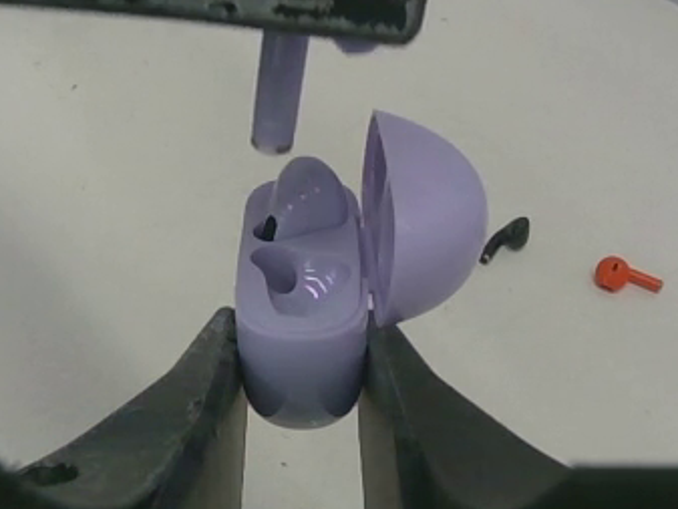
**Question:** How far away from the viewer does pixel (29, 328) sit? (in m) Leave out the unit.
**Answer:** 0.331

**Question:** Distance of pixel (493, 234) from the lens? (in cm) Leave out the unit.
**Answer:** 40.3

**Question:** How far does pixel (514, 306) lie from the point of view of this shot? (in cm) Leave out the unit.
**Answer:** 37.0

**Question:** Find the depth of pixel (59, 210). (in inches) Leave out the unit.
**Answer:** 15.0

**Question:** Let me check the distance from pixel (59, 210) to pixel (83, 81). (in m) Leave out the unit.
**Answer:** 0.110

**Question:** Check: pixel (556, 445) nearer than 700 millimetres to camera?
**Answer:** yes

